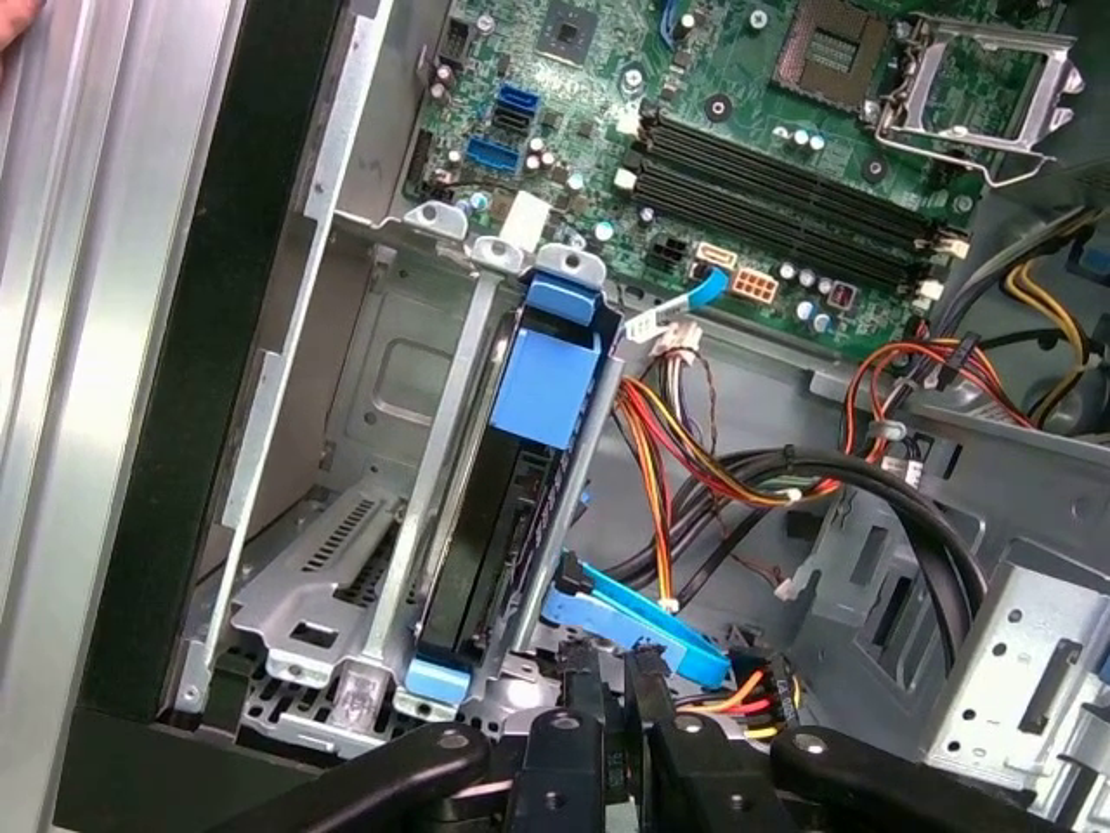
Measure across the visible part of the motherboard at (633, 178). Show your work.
Real span ≈ 25.6 cm
Endpoints: (406, 178), (982, 178)
Span in the image = 982 - 406 = 576 px
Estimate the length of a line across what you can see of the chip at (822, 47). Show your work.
Real span ≈ 4.1 cm
Endpoints: (789, 35), (876, 67)
Span in the image = sqrt((876 - 789)^2 + (67 - 35)^2) = 93 px
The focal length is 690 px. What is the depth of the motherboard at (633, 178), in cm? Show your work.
Depth = focal length * real span / span in the image = 690 * 25.6 / 576 = 30.7 cm
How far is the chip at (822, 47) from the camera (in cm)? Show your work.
Depth = focal length * real span / span in the image = 690 * 4.1 / 93 = 30.4 cm
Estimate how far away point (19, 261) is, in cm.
31.6
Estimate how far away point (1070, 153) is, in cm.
27.3
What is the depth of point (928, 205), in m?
0.310
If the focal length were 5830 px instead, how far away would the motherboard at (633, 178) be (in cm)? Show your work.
Depth = focal length * real span / span in the image = 5830 * 25.6 / 576 = 259.1 cm
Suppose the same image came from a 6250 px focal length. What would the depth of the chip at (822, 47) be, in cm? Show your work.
Depth = focal length * real span / span in the image = 6250 * 4.1 / 93 = 275.5 cm
